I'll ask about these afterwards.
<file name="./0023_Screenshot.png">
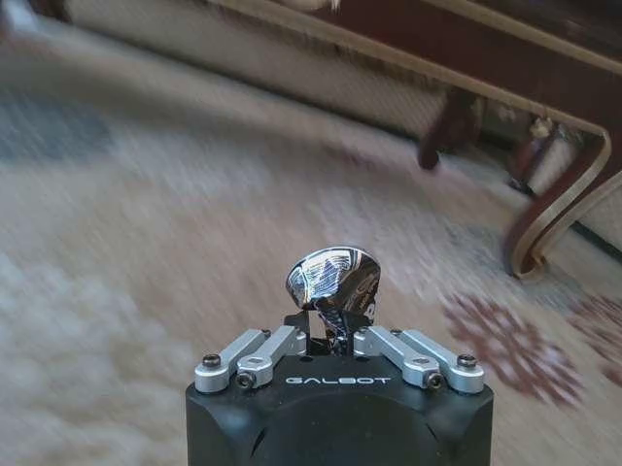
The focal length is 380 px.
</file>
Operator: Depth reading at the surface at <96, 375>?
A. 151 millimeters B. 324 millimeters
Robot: B
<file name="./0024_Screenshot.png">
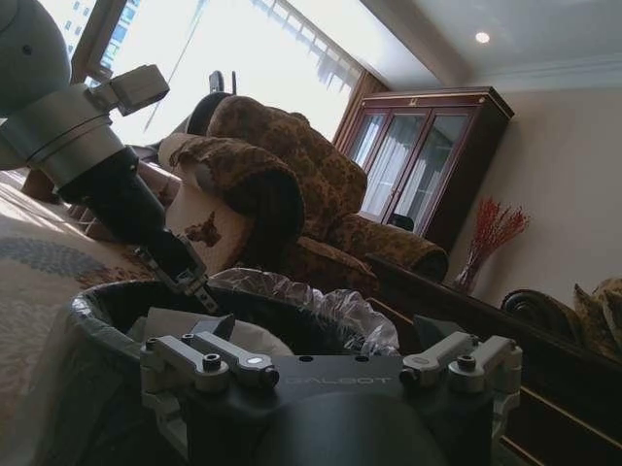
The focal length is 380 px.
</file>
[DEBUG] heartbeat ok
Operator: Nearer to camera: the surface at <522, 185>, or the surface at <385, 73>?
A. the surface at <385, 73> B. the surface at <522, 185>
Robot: B
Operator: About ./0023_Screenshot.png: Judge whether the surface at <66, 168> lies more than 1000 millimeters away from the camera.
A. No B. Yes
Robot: A
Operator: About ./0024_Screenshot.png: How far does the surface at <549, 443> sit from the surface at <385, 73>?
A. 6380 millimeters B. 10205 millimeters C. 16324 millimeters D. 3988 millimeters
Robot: D
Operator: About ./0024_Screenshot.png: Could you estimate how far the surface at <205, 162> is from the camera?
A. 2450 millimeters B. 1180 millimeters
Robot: B
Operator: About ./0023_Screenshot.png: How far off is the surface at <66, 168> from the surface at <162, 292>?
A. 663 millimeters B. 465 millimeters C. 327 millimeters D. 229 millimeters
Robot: C
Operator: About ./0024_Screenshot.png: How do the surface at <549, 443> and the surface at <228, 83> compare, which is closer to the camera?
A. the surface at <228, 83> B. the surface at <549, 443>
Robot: B
